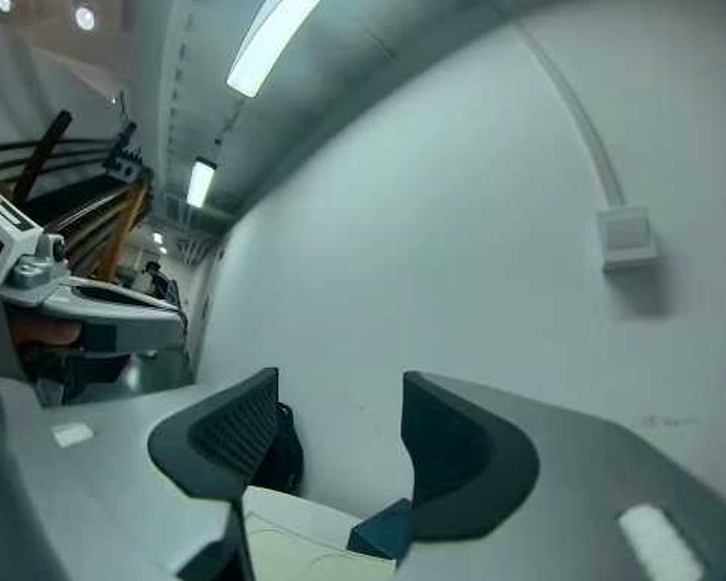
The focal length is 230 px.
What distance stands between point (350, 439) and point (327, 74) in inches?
68.11

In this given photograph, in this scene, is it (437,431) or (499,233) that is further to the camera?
(499,233)

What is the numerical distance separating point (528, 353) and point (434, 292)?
0.712 ft

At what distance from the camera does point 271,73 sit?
979 mm

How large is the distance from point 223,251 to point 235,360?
2.052 metres

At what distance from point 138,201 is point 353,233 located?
262.9cm

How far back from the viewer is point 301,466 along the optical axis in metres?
0.636

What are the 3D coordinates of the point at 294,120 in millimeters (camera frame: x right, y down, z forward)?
(-501, -1258, 1378)

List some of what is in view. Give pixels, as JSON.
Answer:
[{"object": "cream lid", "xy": [304, 548]}]

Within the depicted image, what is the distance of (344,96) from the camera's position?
115.6cm

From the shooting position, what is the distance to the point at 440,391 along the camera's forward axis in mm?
76

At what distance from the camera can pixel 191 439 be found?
0.149ft

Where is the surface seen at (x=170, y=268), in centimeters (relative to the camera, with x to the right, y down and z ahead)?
(-440.7, -39.3, 423.1)

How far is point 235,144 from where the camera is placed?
1658 mm

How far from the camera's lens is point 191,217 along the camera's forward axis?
2.974m

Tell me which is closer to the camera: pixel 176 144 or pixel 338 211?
pixel 338 211

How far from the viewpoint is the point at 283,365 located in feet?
2.903

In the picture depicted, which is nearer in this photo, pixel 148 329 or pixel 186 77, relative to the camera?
pixel 148 329
